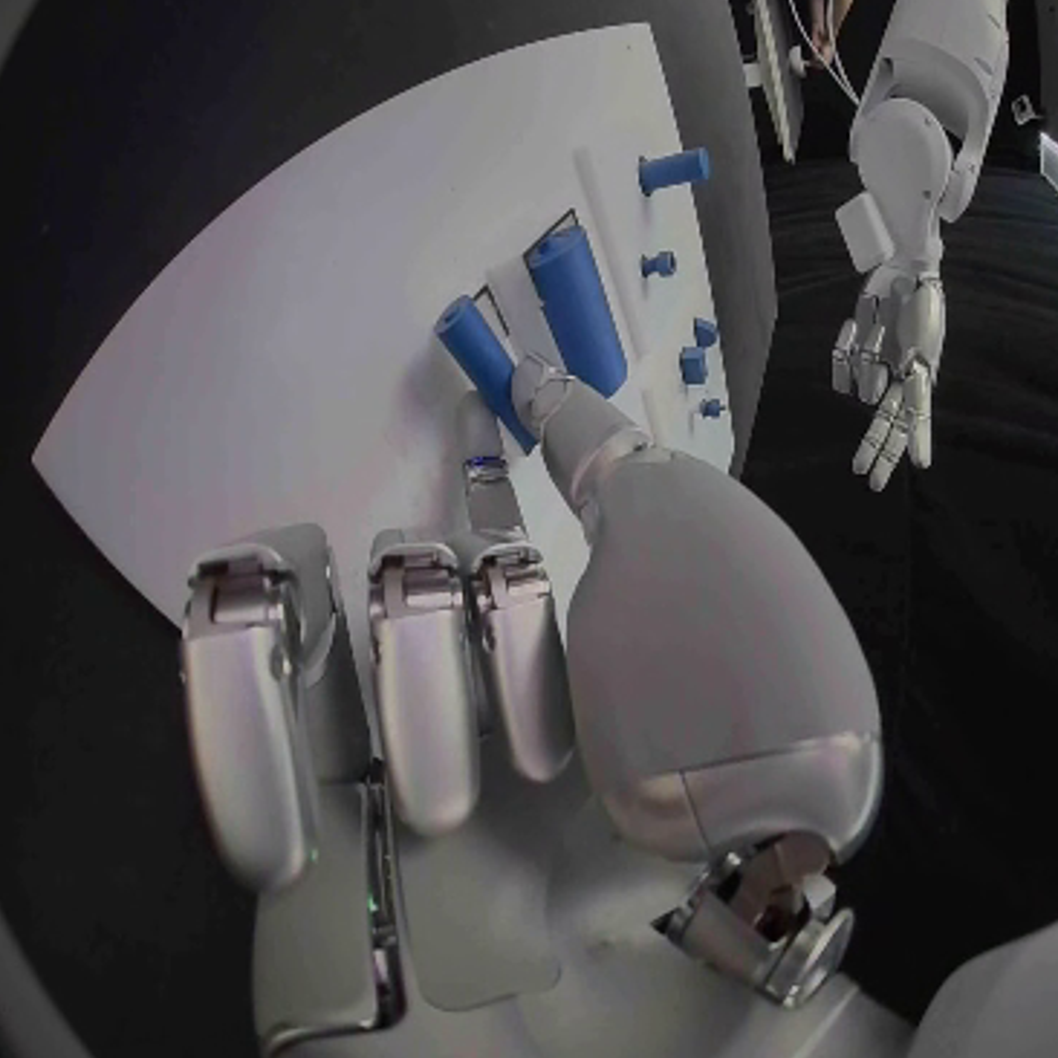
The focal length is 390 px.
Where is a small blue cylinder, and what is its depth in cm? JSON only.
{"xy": [565, 276], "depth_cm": 14.3}
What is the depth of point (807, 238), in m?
1.40
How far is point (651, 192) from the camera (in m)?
0.23
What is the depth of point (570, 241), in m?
0.14
